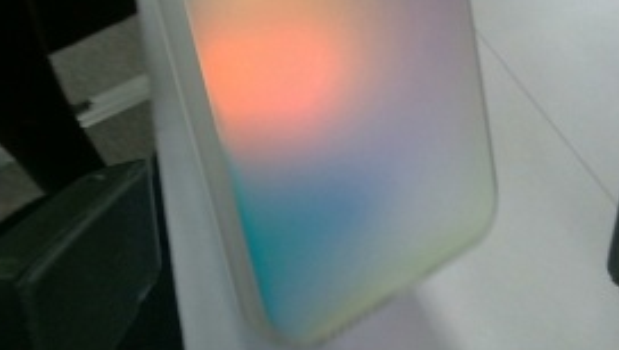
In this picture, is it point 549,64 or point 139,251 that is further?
point 549,64

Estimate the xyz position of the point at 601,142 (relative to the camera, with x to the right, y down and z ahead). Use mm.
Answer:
(137, -15, 223)

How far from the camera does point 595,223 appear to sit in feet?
0.67

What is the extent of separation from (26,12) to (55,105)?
0.278 feet

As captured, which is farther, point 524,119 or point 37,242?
point 524,119

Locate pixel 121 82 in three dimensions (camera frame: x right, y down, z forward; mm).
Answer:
(-558, -277, 1496)

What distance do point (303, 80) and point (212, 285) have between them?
0.566 feet

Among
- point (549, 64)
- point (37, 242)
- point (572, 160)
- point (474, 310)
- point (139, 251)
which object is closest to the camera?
point (37, 242)

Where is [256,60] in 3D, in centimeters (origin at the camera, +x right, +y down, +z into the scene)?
(-1.0, -2.1, 9.0)

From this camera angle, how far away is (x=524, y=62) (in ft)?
0.85

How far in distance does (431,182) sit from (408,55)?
1.15 inches

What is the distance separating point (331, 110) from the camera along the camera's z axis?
0.10 metres

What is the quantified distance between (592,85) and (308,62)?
20.6 cm

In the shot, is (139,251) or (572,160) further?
(572,160)

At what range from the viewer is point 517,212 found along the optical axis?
21.8 centimetres

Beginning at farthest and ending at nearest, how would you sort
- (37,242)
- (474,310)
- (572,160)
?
(572,160), (474,310), (37,242)

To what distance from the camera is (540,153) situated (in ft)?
0.75

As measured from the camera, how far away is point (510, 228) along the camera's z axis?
21.5cm

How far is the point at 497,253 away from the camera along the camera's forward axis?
8.31 inches

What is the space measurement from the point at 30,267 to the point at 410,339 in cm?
17.1

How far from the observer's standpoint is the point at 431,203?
0.11 meters

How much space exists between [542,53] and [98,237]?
0.827ft

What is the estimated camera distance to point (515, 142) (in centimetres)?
23.6
